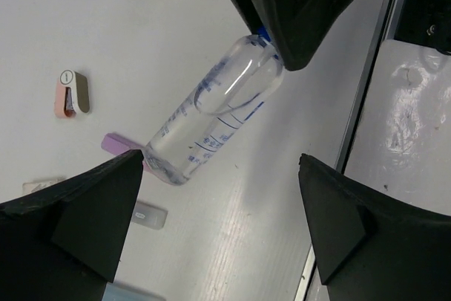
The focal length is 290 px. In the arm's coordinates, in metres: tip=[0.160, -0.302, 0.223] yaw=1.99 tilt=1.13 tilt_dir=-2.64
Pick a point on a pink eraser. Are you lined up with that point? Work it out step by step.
Pink eraser: at (114, 143)
Where the gripper would land if it went straight down: (258, 181)
Gap right in the image ≈ -0.185 m
Gap up in the image ≈ 0.050 m
Image right, in the arm's axes = (cos(yaw), sin(yaw)) = (cos(1.99), sin(1.99)) = (-0.407, 0.913)
Image up, in the arm's axes = (-sin(yaw), cos(yaw)) = (-0.913, -0.407)
Move = gap right × image right + gap up × image up = -0.185 × (-0.407, 0.913) + 0.050 × (-0.913, -0.407) = (0.030, -0.189) m
Target = tip + move = (0.160, -0.302) + (0.030, -0.189) = (0.190, -0.491) m
Distance to move = √(0.030² + (-0.189)²) = 0.191 m
Lined up (within 0.02 m)? 0.191 ≥ 0.02, so no
